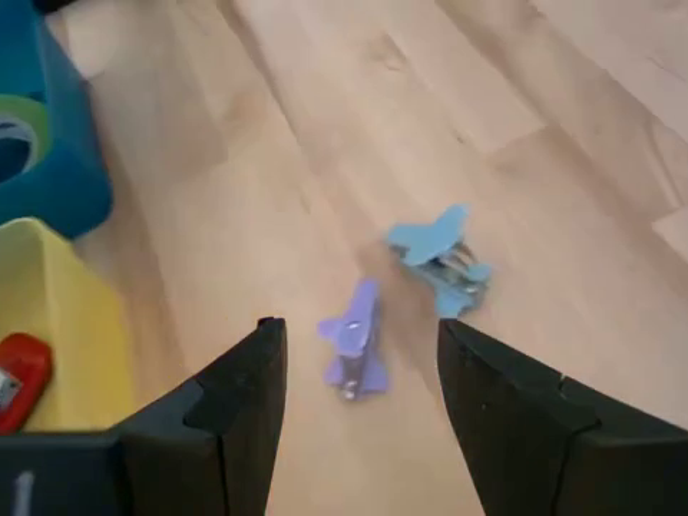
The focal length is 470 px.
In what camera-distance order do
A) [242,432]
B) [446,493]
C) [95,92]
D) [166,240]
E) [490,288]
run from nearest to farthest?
[242,432] → [446,493] → [490,288] → [166,240] → [95,92]

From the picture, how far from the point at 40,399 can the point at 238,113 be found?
0.714 feet

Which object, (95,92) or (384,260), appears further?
(95,92)

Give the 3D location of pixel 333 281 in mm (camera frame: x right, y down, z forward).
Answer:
(-6, 13, 255)

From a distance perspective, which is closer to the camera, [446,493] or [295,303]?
[446,493]

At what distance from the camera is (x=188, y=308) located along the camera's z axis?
0.264 metres

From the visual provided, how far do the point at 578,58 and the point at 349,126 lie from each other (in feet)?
0.483

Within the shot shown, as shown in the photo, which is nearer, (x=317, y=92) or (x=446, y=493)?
(x=446, y=493)

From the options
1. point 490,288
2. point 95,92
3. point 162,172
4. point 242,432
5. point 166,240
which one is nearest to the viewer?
point 242,432

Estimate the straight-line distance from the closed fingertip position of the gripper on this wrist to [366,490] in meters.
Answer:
0.130

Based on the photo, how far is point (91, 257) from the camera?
0.292 metres

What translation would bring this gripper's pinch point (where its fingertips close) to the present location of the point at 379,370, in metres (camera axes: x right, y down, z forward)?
(0.012, 0.035, 0.118)

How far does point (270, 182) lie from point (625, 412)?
0.253 metres

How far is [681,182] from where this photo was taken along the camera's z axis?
24.6cm

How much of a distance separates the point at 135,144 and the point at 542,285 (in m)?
0.284

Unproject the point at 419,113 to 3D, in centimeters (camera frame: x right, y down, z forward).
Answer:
(4.7, -9.1, 29.5)

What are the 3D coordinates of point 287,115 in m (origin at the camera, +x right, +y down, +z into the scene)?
(-0.039, -0.097, 0.315)

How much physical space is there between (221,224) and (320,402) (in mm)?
126

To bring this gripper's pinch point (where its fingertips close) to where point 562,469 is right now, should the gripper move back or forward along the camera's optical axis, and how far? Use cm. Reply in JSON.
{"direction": "back", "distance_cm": 4.9}

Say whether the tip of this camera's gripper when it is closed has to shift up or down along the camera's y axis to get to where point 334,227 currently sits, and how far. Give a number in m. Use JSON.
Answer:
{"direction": "up", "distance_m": 0.038}

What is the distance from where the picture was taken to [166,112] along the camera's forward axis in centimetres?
33.8

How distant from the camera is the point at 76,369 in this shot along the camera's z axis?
0.197 m

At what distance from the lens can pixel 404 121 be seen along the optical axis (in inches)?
11.62

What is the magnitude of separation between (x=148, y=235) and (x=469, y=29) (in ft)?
0.837

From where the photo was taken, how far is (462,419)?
0.090 metres

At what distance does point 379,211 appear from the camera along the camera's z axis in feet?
0.884

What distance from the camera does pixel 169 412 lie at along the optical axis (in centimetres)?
6.3
